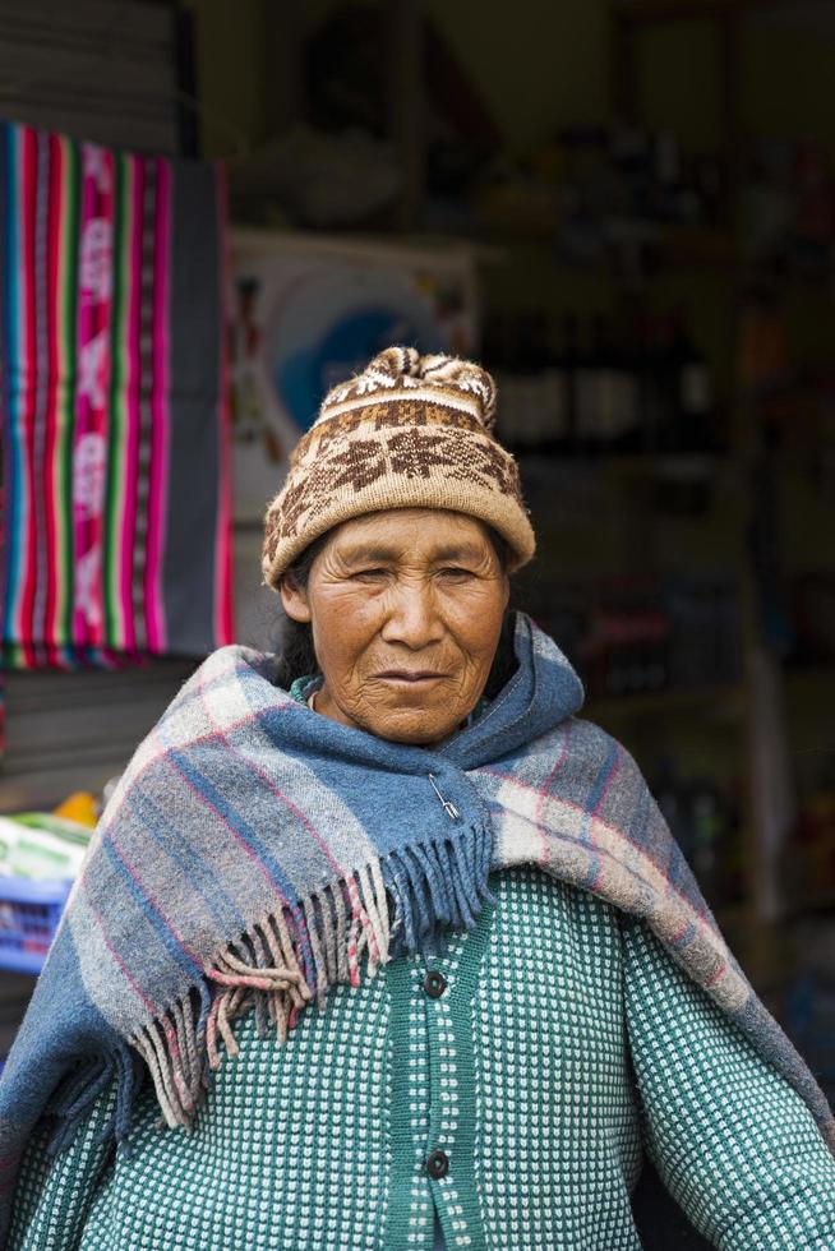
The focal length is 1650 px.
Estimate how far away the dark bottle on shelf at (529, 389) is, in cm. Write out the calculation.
Opposite edges: (527, 313), (527, 449)
True size ≈ 35.4 cm
Size in the image = 449 - 313 = 136 px
Distance = focal length · true size / size in the image = 1650 · 35.4 / 136 = 429.5 cm
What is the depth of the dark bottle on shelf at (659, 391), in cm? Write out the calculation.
Opposite edges: (662, 313), (660, 451)
True size ≈ 38.5 cm
Size in the image = √((662 - 660)² + (451 - 313)²) = 138 px
Distance = focal length · true size / size in the image = 1650 · 38.5 / 138 = 460.3 cm
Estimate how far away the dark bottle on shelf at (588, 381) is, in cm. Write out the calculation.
Opposite edges: (588, 316), (588, 445)
True size ≈ 33.6 cm
Size in the image = 445 - 316 = 129 px
Distance = focal length · true size / size in the image = 1650 · 33.6 / 129 = 429.8 cm
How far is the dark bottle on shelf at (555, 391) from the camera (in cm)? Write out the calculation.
Opposite edges: (555, 315), (559, 449)
True size ≈ 34.6 cm
Size in the image = √((559 - 555)² + (449 - 315)²) = 134 px
Distance = focal length · true size / size in the image = 1650 · 34.6 / 134 = 426.0 cm
